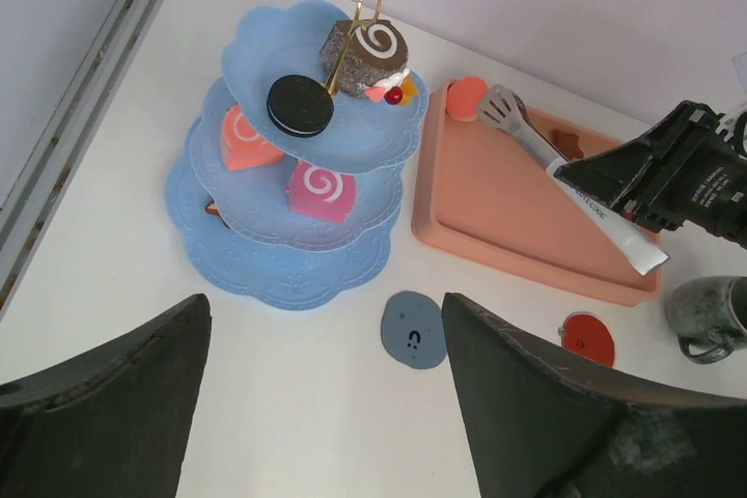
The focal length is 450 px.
[request] Compute the lateral displacement of the black cookie at (300,101) from the center of the fingertips.
[reply] 1.9cm left
[request] Depth to the black cookie at (300,101), please.
[A] 12.0cm
[B] 30.5cm
[C] 19.1cm
[D] 7.5cm
[reply] B
